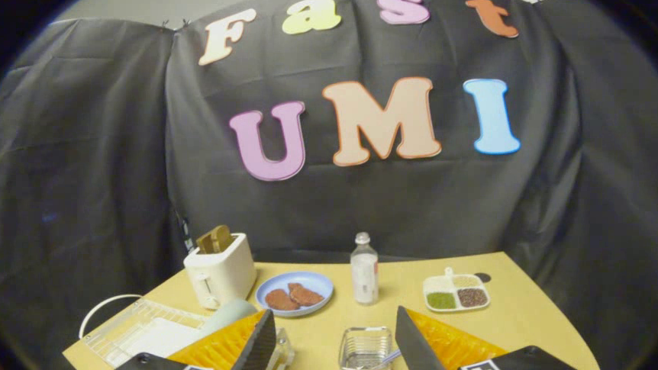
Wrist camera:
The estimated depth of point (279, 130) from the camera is 88.1 centimetres.
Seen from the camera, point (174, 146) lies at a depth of 94.5 centimetres.
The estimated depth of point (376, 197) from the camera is 85.6 centimetres.
